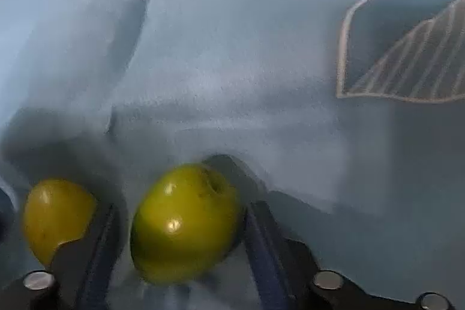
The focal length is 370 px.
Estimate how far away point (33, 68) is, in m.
0.18
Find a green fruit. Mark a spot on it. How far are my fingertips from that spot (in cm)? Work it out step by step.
Where the fingertips would meet: at (183, 217), depth ≈ 12.9 cm
Green fruit: at (187, 219), depth ≈ 10.8 cm
Forward = object depth - fingertip depth = 10.8 - 12.9 = -2.1 cm
Right of the fingertips ≈ 0.1 cm
Down from the fingertips ≈ -0.5 cm
Straight-line distance = √(forward² + right² + down²) = √((-2.1)² + 0.1² + (-0.5)²) = 2.2 cm
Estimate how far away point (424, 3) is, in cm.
9.4
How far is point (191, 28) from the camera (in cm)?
15.4
